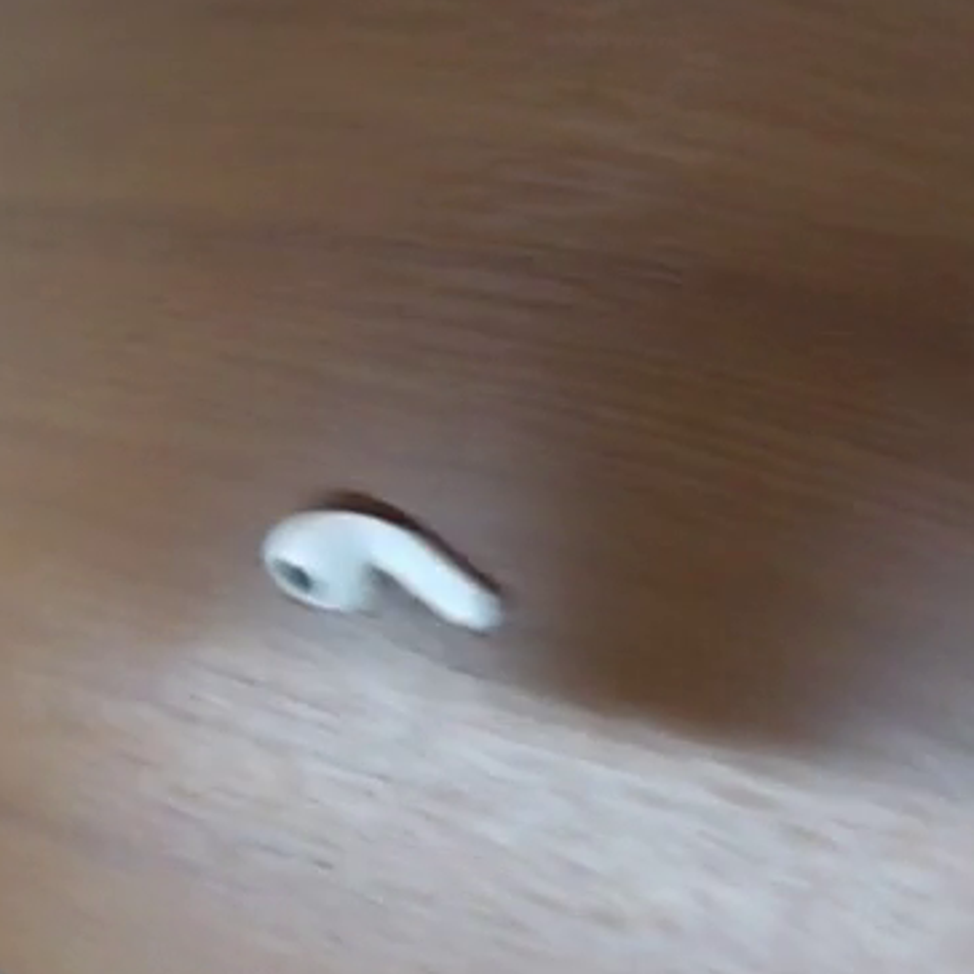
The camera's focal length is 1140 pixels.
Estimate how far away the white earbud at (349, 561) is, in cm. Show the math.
Actual span ≈ 3.5 cm
Edge pixels: (262, 550), (482, 579)
Span in the image = sqrt((482 - 262)^2 + (579 - 550)^2) = 222 px
Depth = focal length * actual span / span in the image = 1140 * 3.5 / 222 = 18.0 cm
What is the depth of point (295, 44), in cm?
16.1
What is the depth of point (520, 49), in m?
0.153
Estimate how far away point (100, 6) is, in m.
0.168
